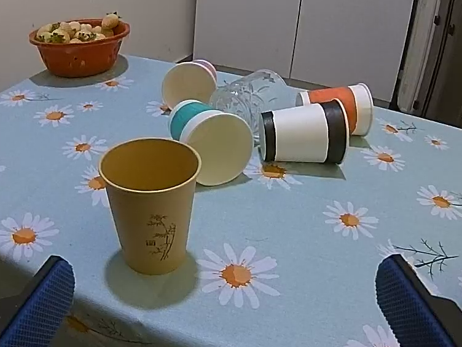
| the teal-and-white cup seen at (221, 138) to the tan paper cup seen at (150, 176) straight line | 101 millimetres |
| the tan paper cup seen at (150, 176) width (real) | 56 millimetres |
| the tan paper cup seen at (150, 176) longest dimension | 101 millimetres |
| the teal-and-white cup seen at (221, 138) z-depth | 364 millimetres |
